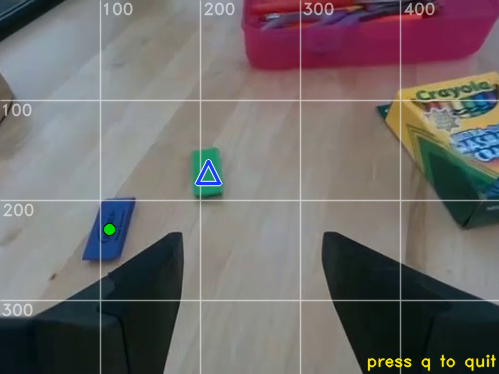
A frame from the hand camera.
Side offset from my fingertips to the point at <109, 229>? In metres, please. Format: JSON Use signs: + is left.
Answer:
{"left_m": 0.082}
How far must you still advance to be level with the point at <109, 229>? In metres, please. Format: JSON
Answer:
{"estimate_m": 0.091}
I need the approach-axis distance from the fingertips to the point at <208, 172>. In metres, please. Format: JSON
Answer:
{"estimate_m": 0.126}
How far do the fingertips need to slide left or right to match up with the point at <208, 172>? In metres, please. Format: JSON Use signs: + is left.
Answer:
{"left_m": 0.021}
